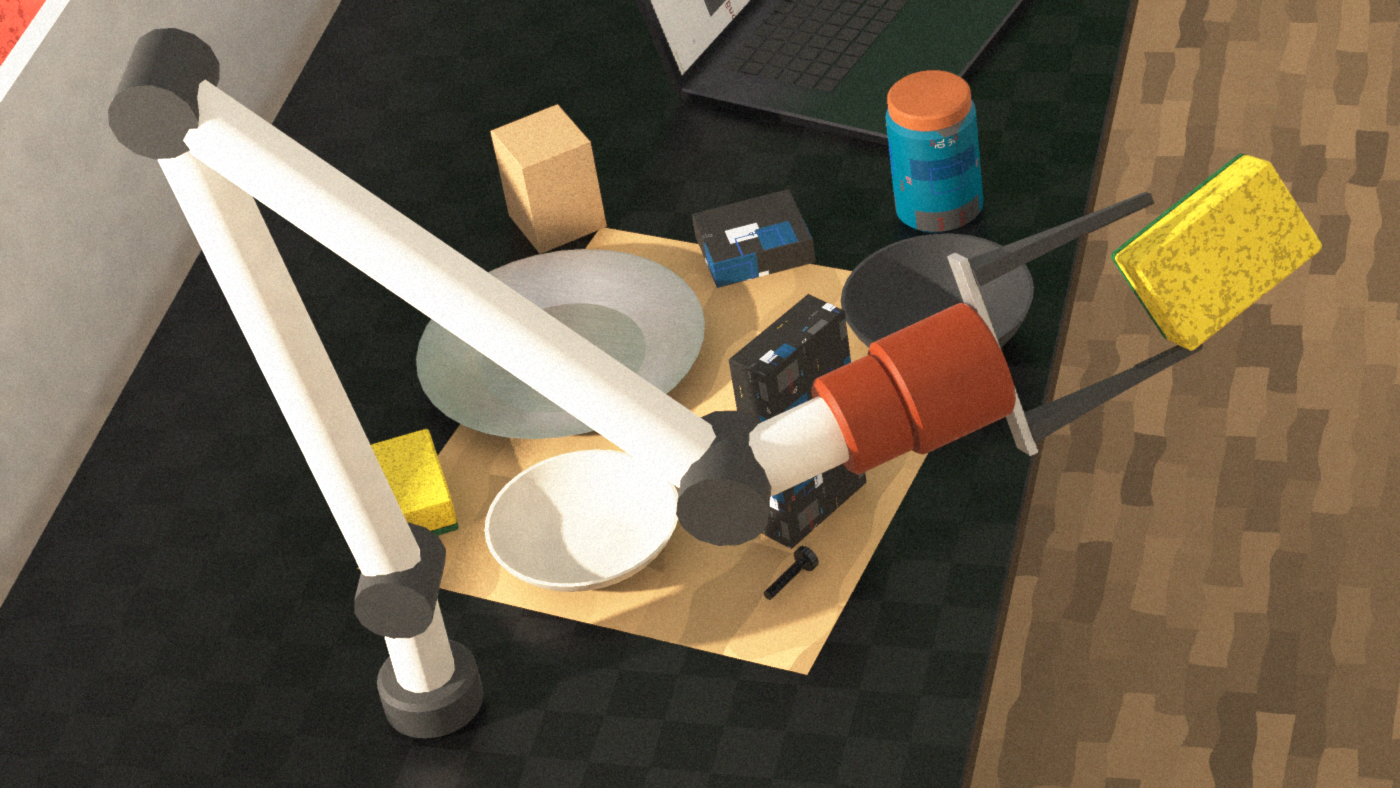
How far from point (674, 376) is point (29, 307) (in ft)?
1.675

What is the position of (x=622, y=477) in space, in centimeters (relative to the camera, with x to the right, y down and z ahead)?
(-5.9, 6.3, 220.3)

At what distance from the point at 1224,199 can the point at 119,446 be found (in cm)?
100.0

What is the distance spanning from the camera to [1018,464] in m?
2.184

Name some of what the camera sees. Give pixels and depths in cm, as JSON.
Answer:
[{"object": "box", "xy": [549, 178], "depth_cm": 241.4}, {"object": "bolt", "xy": [800, 563], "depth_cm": 211.6}]

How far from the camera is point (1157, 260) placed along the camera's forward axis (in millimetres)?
1727

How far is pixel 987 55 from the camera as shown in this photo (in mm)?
2588

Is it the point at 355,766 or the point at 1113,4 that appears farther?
the point at 1113,4

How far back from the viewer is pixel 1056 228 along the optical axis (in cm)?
172.9

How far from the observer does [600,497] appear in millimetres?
2205

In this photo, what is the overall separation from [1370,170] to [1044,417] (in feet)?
6.665

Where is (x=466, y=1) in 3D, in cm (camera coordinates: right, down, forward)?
(-22.2, -37.4, 276.7)

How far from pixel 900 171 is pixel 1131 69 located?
1.576 m

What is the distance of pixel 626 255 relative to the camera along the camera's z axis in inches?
94.64

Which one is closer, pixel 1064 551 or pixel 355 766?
pixel 355 766

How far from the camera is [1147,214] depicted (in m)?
3.639

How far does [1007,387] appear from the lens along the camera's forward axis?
170.3 centimetres

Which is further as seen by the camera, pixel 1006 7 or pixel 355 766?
pixel 1006 7
